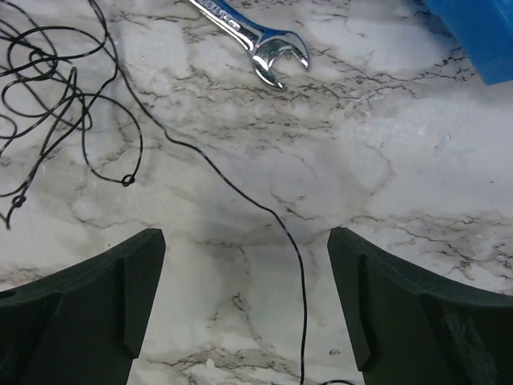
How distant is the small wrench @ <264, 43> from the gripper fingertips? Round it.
About 10 cm.
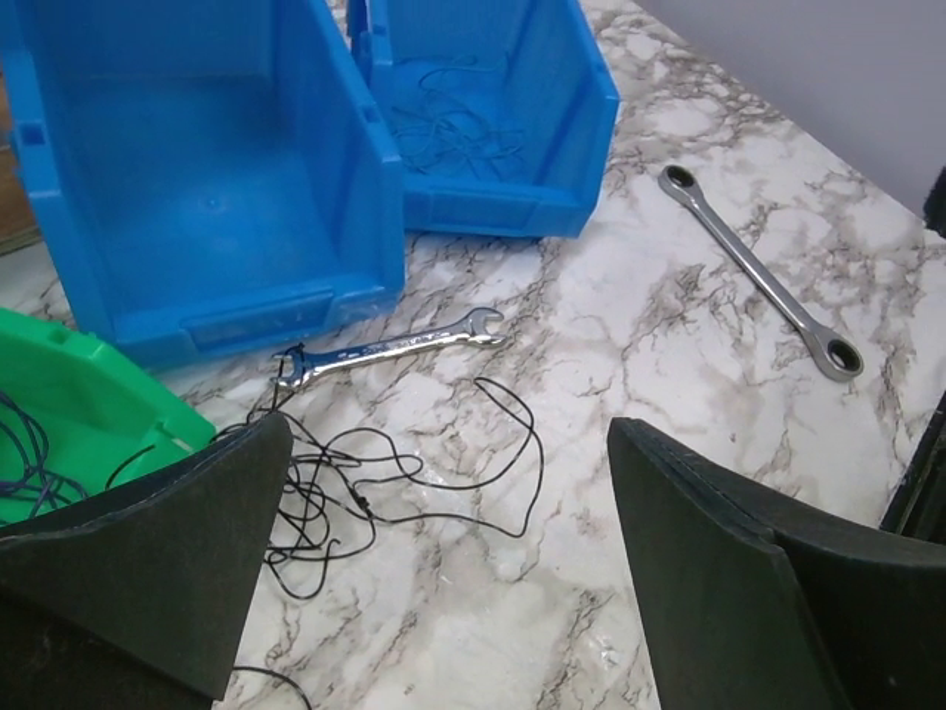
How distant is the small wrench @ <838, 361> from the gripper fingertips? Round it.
About 42 cm.
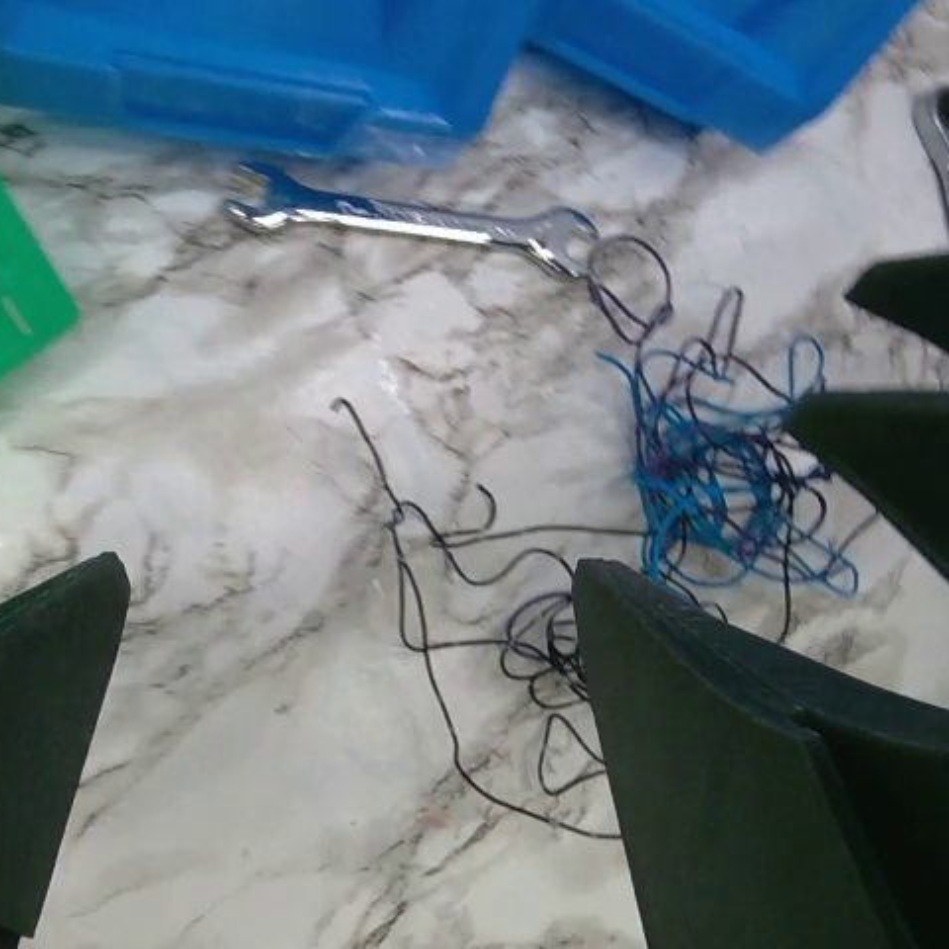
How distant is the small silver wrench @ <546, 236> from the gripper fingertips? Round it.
About 21 cm.
